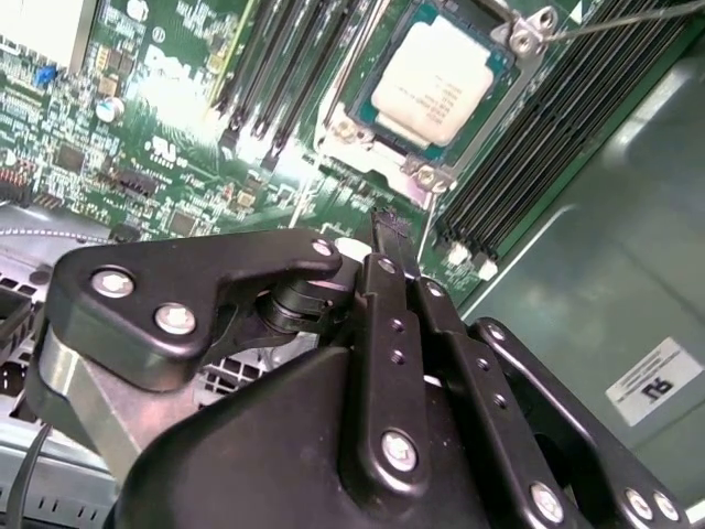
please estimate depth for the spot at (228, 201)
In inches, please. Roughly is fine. 9 inches
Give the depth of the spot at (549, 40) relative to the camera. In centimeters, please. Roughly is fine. 18 centimeters
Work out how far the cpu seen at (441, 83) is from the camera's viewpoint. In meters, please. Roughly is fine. 0.19 meters
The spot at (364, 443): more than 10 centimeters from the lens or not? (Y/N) N
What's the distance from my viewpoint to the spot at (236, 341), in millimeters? 104 millimeters
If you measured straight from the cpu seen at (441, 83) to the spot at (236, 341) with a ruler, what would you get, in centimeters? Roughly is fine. 14 centimeters
